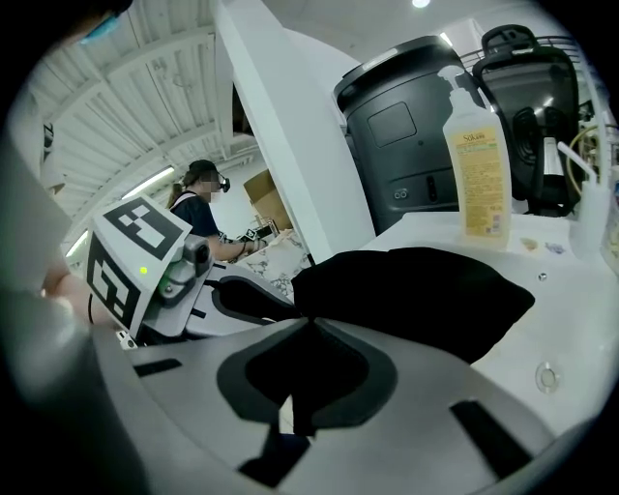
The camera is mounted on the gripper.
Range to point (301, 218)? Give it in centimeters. Approximately 60.7cm.
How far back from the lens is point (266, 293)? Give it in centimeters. 15.6cm, roughly.
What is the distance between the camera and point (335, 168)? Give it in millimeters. Roughly 484mm from the viewpoint.
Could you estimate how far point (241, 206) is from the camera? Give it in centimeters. Roughly 340.3cm from the viewpoint.
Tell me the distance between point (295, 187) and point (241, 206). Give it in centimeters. About 345.3cm.
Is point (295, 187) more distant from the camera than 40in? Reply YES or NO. NO.
